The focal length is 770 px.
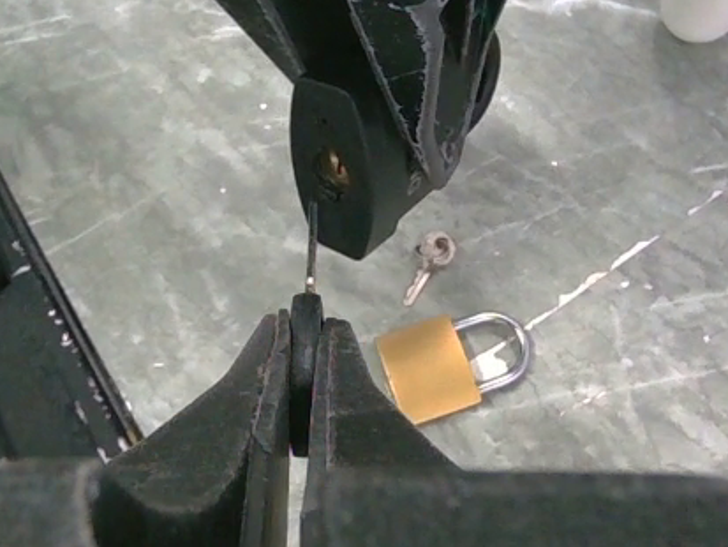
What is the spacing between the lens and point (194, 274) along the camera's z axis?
1.065 ft

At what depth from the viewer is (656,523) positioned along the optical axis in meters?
0.033

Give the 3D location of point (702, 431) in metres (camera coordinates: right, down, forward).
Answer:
(0.126, 0.059, 0.292)

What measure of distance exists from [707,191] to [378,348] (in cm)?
15.3

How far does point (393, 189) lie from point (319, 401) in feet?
0.415

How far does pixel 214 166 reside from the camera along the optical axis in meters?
0.339

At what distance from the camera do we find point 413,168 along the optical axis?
224 mm

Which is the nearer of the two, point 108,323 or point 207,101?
point 108,323

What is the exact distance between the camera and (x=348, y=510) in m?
0.033

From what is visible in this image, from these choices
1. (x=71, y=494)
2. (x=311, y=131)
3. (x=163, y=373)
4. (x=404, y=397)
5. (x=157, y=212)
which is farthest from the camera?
(x=157, y=212)

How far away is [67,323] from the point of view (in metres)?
0.323

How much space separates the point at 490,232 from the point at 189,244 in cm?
12.9

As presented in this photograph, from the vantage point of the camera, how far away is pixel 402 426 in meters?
0.092

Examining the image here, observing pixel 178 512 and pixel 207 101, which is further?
pixel 207 101

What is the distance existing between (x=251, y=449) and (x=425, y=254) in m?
0.238

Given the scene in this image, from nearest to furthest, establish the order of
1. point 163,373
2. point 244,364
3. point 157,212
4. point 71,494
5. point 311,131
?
point 71,494 < point 244,364 < point 311,131 < point 163,373 < point 157,212

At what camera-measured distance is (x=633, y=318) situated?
307mm

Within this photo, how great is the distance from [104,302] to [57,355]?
0.095ft

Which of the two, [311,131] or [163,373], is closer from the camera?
[311,131]

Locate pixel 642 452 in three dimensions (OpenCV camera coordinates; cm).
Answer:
(10.4, 6.7, 29.2)

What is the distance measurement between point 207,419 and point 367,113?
12.1cm

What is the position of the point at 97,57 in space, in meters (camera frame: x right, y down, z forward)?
(-0.129, -0.105, 0.362)

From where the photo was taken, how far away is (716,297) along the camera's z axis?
1.010 ft
